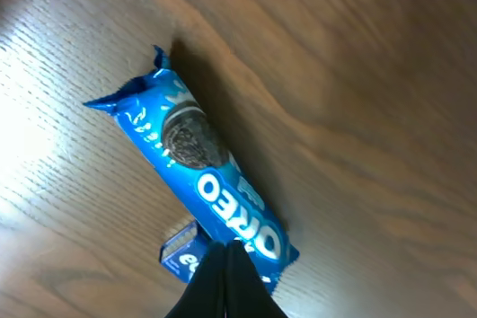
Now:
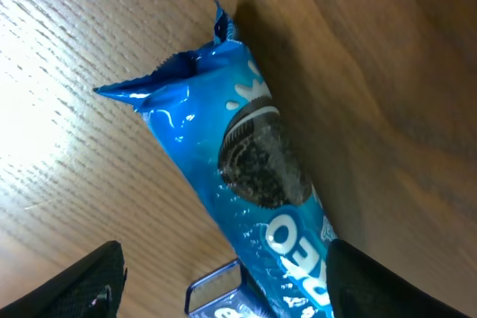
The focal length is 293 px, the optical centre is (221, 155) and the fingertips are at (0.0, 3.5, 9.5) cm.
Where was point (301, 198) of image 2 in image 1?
[219, 163]
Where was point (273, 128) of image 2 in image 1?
[194, 120]
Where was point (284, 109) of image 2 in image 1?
[213, 107]
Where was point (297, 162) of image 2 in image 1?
[216, 141]
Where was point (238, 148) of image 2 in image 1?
[172, 132]
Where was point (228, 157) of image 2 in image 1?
[166, 138]
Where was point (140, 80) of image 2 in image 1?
[109, 97]
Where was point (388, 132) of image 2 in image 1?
[287, 118]
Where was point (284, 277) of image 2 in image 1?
[216, 218]
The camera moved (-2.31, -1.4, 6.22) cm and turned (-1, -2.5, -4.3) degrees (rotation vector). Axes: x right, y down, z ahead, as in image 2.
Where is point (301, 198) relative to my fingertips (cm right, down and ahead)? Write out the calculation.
Match in image 1: (219, 163)
Lens distortion: small
Corrected for the turn = (219, 163) rotated by (1, 2.5, 4.3) degrees = (231, 158)
Shift in x = 231 − 301 = -70 px
Pixels from centre = 231 − 221 = 10 px
Depth = (focal length × move right − pixels from centre × move ahead) / shift = (293 × (-2.31) − 10 × 6.22) / (-70) = (-676.83 − 62.2) / (-70) = -739.03 / (-70) = 10.6 cm
Right of the camera = (x − centre x) × depth / focal length = (301 − 221) × 10.6 / 293 = 2.9 cm
Down from the camera = (y − centre y) × depth / focal length = (198 − 155) × 10.6 / 293 = 1.6 cm
Offset = (right, down, depth) − fingertips = (2.9, 1.6, 10.6) − (0.0, 3.5, 9.5) = (2.9, -1.9, 1.1) cm
Between the fingers? no
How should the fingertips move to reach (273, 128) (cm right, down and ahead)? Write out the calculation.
Match in image 1: (194, 120)
Lens distortion: small
Corrected for the turn = (194, 120) rotated by (1, 2.5, 4.3) degrees = (210, 113)
Shift in x = 210 − 273 = -63 px
Pixels from centre = 210 − 221 = -11 px
Depth = (focal length × move right − pixels from centre × move ahead) / shift = (293 × (-2.31) − (-11) × 6.22) / (-63) = (-676.83 − (-68.42)) / (-63) = -608.41 / (-63) = 9.7 cm
Right of the camera = (x − centre x) × depth / focal length = (273 − 221) × 9.7 / 293 = 1.7 cm
Down from the camera = (y − centre y) × depth / focal length = (128 − 155) × 9.7 / 293 = -0.9 cm
Offset = (right, down, depth) − fingertips = (1.7, -0.9, 9.7) − (0.0, 3.5, 9.5) = (1.7, -4.4, 0.2) cm
Between the fingers? no
